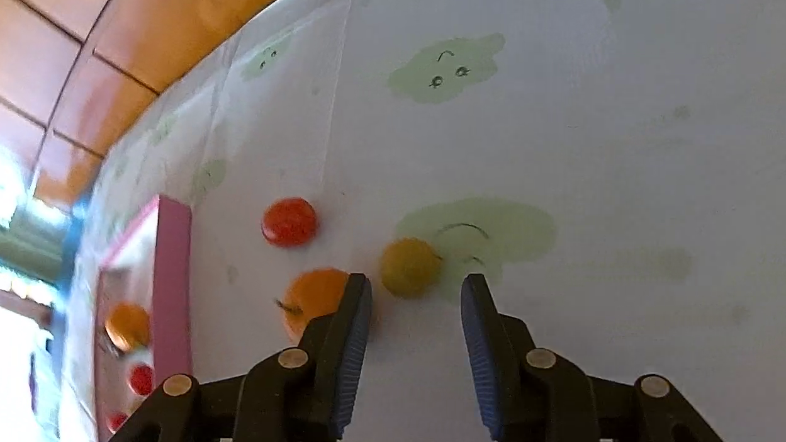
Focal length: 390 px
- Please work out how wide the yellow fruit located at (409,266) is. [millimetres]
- ~24 millimetres
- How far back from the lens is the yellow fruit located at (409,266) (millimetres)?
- ~147 millimetres
